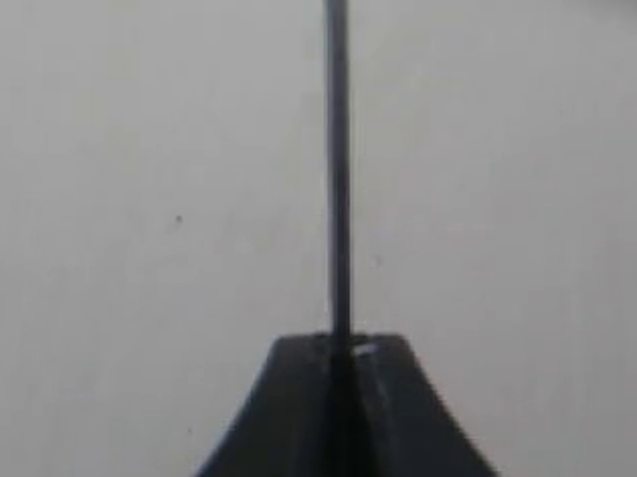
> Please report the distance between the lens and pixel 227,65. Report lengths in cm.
27.3 centimetres
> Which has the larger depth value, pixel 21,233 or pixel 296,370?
pixel 21,233
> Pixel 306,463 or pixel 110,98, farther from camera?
pixel 110,98
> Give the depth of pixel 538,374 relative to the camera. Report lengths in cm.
24.3 centimetres
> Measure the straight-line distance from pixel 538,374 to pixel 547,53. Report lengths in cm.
7.7 centimetres
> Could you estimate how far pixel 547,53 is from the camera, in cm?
23.3 centimetres
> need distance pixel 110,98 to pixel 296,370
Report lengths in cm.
20.2 centimetres
